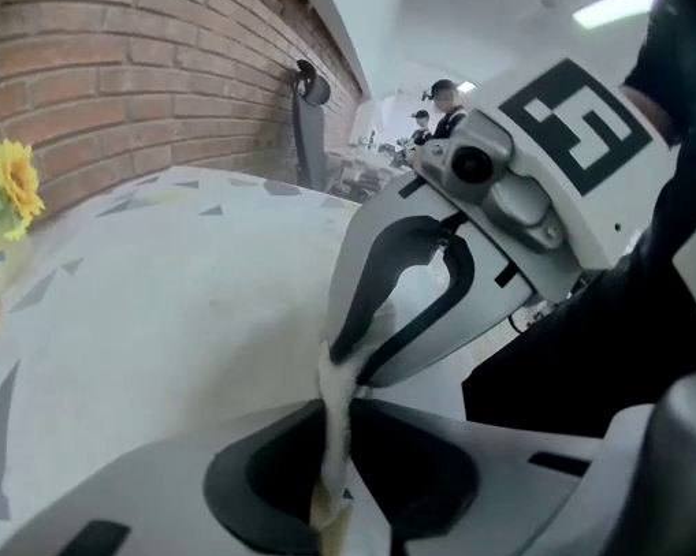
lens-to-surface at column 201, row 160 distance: 47.8 cm
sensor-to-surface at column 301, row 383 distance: 11.1 cm
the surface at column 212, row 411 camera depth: 8.3 cm
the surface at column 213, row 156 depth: 51.8 cm
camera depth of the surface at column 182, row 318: 11.9 cm
